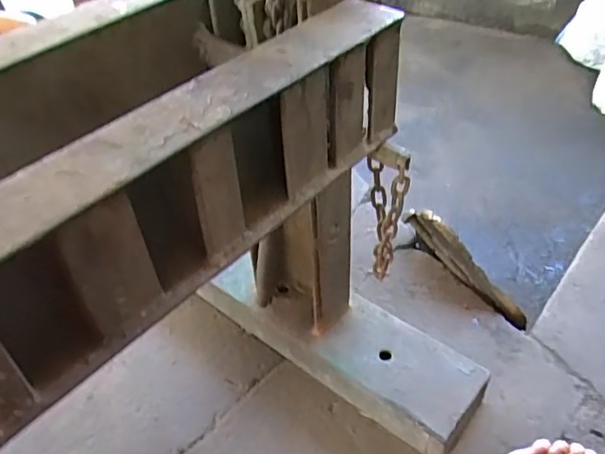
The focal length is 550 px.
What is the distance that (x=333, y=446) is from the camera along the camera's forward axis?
76.1 cm

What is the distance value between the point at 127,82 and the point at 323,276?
0.343m

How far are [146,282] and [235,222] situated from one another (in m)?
0.088

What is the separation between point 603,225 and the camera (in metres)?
1.088

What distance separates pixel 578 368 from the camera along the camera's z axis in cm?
82.8

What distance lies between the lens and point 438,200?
239.7cm

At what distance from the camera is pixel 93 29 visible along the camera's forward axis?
503mm

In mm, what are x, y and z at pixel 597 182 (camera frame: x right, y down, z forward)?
(1366, -206, 2563)

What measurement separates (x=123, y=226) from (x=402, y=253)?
0.758 metres

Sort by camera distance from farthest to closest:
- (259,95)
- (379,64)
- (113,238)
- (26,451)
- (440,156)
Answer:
(440,156) > (26,451) > (379,64) > (259,95) > (113,238)

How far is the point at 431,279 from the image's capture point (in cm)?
98.7

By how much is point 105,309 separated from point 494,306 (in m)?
0.742

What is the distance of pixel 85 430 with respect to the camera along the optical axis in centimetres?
79.8

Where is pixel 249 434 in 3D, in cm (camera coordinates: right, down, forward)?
(-7.4, 28.8, 77.1)

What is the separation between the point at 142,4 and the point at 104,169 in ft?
0.870

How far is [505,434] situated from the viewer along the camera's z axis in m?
0.757

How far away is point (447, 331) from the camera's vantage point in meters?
0.875

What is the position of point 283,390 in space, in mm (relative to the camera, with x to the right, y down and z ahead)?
(-28, 243, 823)

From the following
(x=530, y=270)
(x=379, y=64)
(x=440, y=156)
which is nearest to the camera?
(x=379, y=64)

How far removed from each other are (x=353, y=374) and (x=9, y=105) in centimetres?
53.2

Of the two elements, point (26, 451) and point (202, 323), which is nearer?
point (26, 451)

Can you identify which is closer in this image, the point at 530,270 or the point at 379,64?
the point at 379,64

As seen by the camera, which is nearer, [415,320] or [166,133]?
[166,133]
